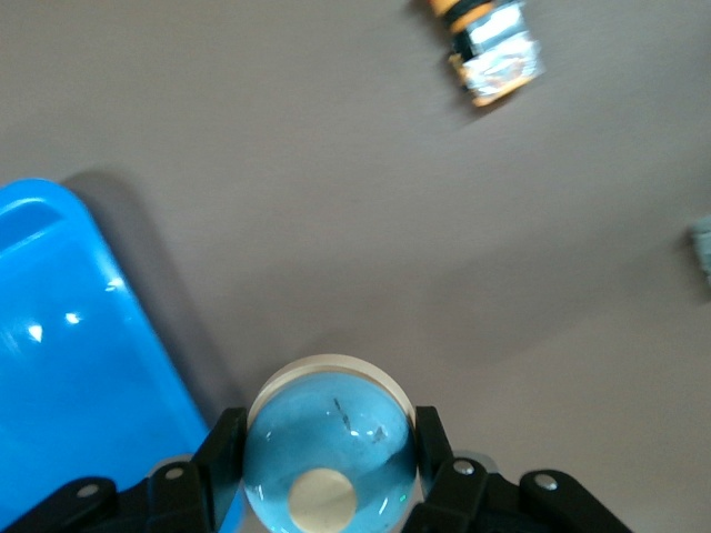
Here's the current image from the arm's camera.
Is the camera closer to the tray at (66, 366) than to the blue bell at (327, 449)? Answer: No.
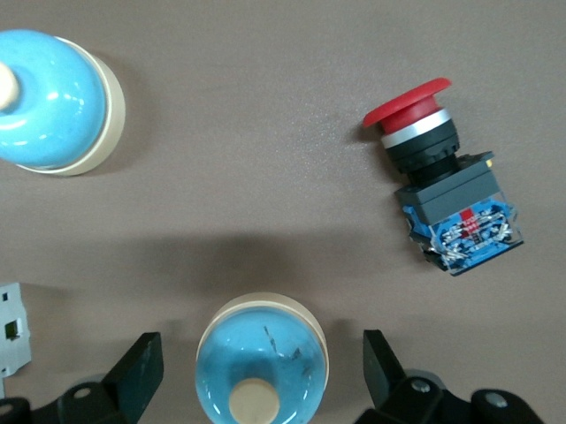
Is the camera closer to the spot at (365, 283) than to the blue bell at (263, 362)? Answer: No.
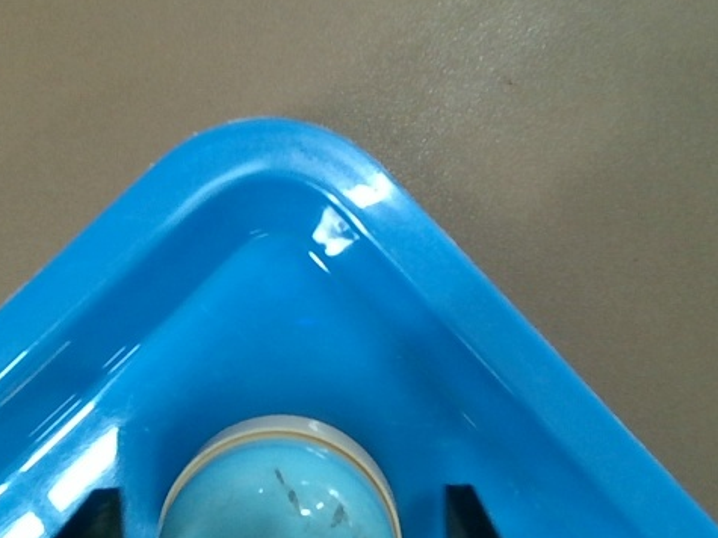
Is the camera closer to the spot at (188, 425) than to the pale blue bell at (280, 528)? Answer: No.
